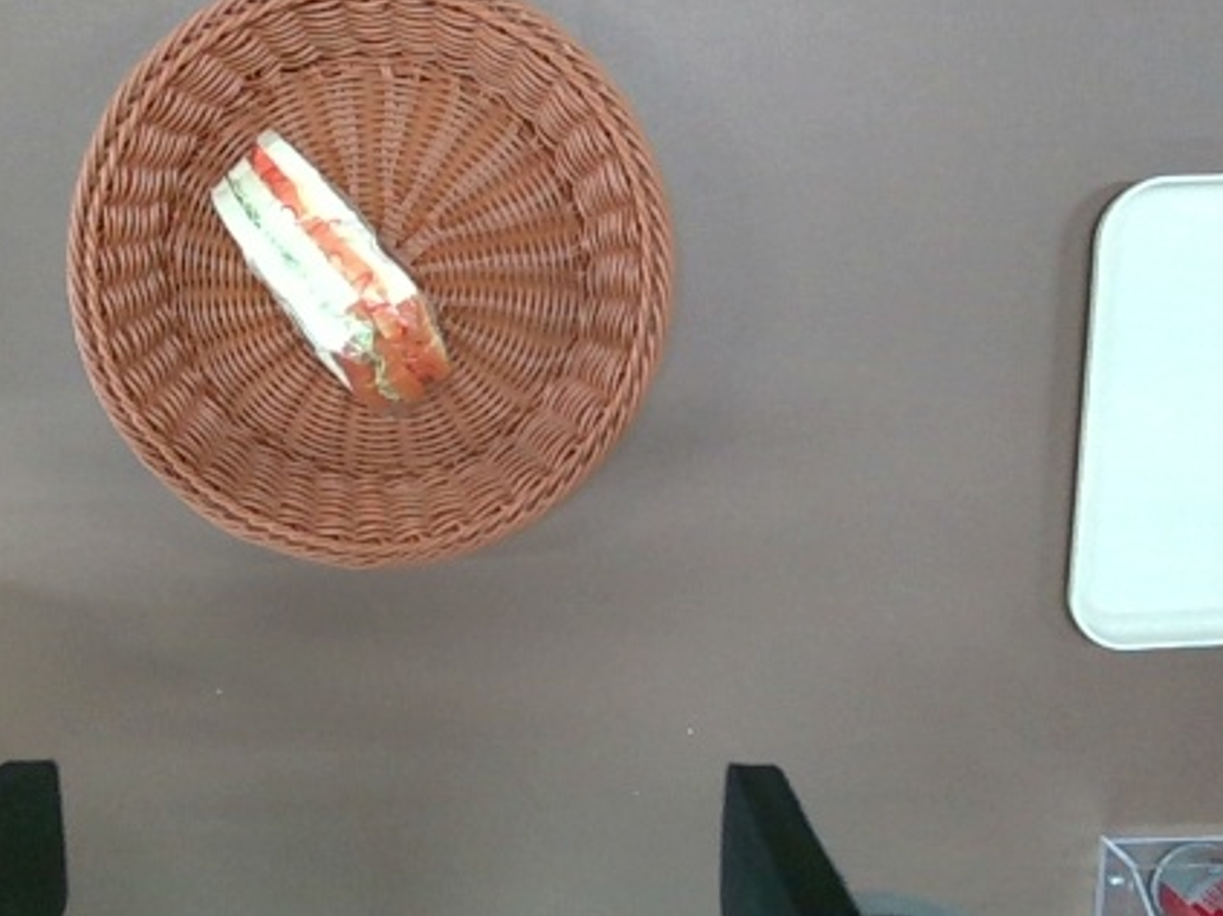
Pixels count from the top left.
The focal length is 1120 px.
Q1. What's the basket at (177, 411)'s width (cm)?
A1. 29.2 cm.

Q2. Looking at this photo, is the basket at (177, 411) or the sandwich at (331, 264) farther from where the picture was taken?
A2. The basket.

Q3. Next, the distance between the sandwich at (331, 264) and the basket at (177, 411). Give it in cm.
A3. 14.1 cm.

